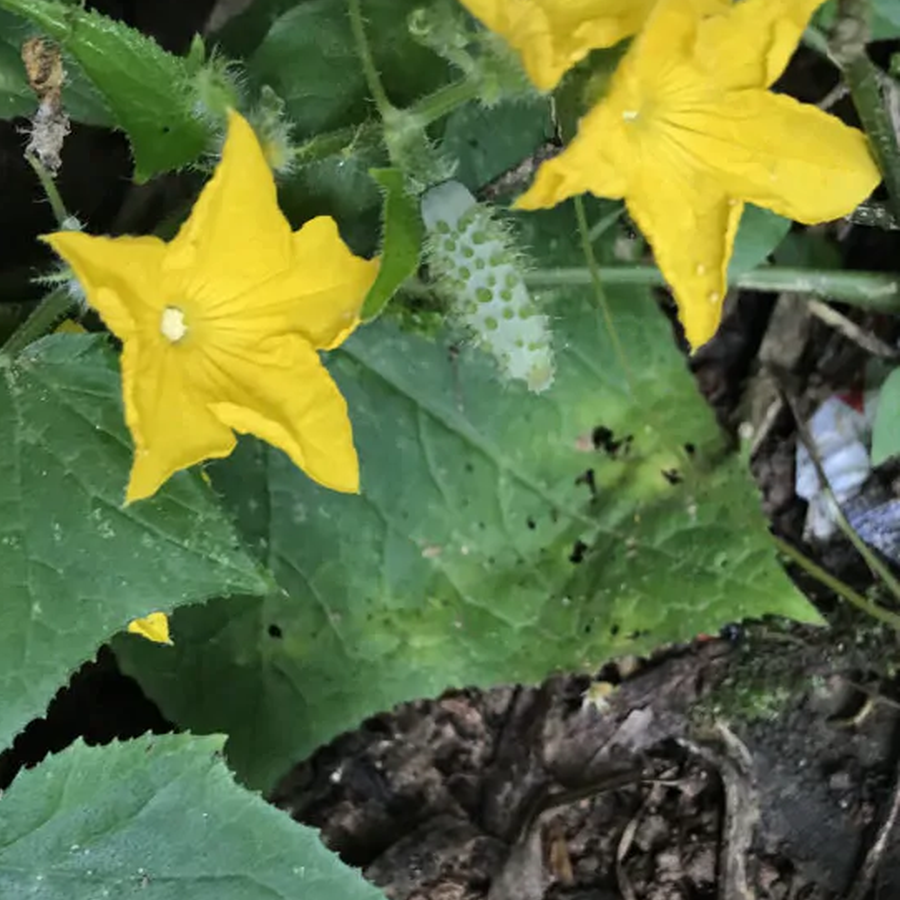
- the white plastic debris near (836, 460) real width (inches): 0.5
- farther from lens, the white plastic debris near (836, 460) or the small green seedling leaf near (125, 78): white plastic debris
